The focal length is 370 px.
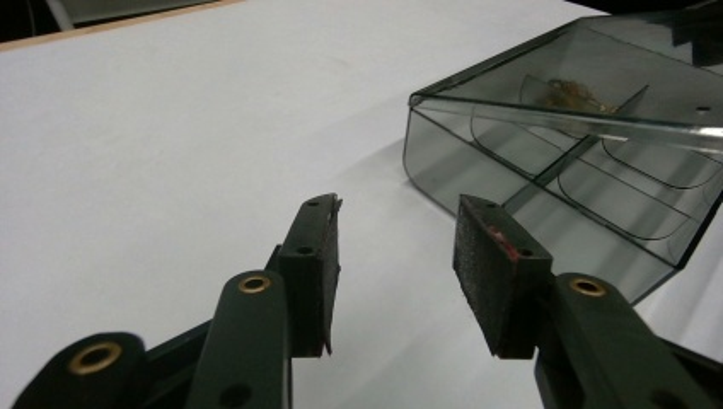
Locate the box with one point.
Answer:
(578, 145)

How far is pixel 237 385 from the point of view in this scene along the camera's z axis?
0.053 metres
